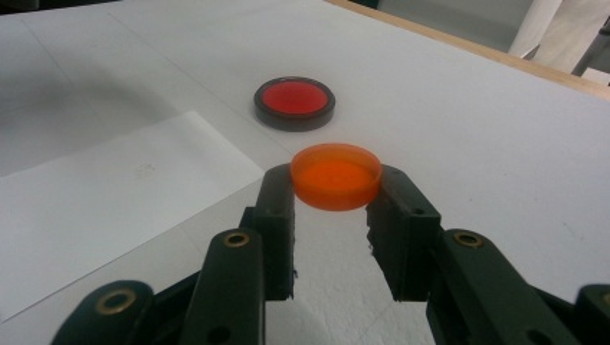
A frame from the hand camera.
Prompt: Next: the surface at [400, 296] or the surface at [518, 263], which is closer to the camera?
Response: The surface at [400, 296]

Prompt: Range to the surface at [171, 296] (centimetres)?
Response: Approx. 6.4 cm

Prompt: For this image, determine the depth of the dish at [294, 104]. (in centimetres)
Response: Approx. 25.7 cm

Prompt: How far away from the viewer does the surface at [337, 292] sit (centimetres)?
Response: Approx. 15.6 cm

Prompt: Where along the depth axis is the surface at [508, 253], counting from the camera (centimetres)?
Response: Approx. 17.6 cm

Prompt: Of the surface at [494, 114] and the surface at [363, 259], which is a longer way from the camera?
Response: The surface at [494, 114]

